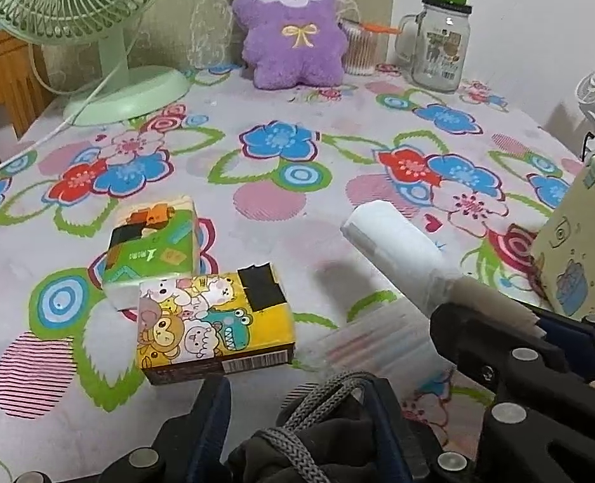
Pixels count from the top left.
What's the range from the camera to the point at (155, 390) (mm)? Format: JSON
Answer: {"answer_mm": 170}
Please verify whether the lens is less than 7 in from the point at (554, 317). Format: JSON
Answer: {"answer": true}
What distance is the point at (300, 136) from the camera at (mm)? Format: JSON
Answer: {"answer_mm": 367}
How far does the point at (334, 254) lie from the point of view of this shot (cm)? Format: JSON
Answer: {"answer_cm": 24.6}
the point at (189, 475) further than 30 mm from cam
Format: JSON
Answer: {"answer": true}
